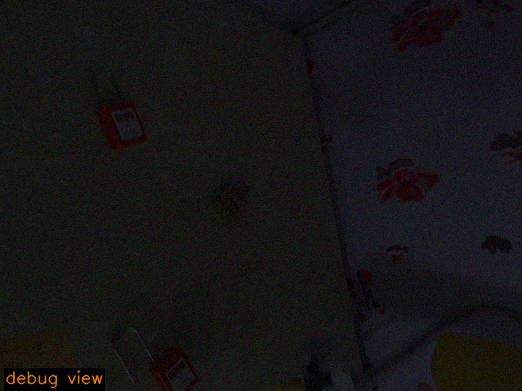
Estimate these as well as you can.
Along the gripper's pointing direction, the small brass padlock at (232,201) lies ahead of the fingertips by 0.374 m.
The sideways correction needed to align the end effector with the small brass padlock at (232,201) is 0.031 m to the left.
